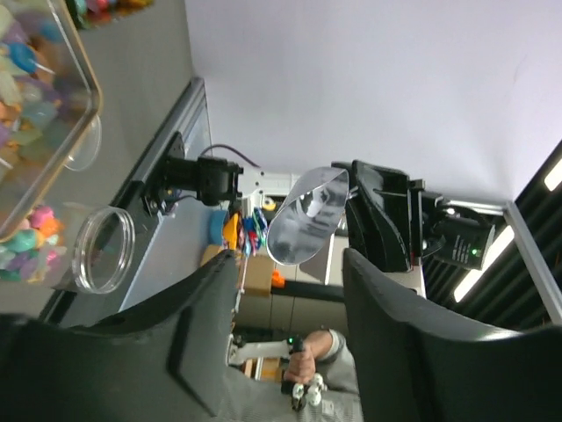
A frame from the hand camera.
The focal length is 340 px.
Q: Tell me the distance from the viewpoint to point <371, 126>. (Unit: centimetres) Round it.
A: 90 cm.
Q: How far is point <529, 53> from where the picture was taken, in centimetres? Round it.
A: 73 cm.
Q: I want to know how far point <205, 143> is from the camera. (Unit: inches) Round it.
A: 37 in.
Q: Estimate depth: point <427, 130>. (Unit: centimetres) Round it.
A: 89 cm.
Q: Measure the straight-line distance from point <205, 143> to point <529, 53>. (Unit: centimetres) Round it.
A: 79 cm.
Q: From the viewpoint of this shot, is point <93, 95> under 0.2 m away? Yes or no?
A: No.
